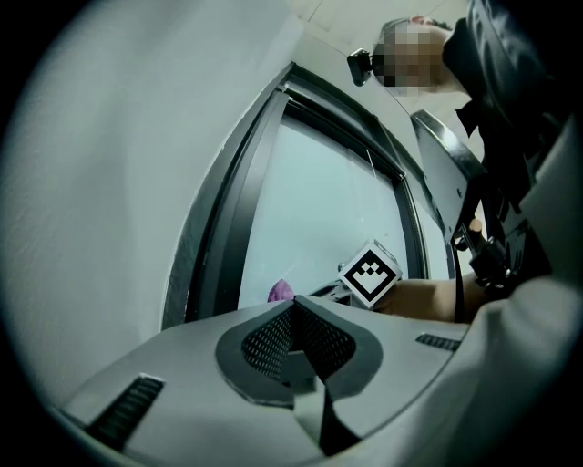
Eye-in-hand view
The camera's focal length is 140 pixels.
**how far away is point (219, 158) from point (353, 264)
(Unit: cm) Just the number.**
28.0

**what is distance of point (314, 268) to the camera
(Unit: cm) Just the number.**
34.4

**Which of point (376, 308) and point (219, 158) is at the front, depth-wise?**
point (376, 308)

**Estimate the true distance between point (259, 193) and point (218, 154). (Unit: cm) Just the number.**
10.9

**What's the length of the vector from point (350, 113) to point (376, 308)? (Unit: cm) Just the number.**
135.0

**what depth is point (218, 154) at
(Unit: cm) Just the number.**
21.3

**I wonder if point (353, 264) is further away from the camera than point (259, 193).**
No.

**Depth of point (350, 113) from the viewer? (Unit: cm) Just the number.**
87.3

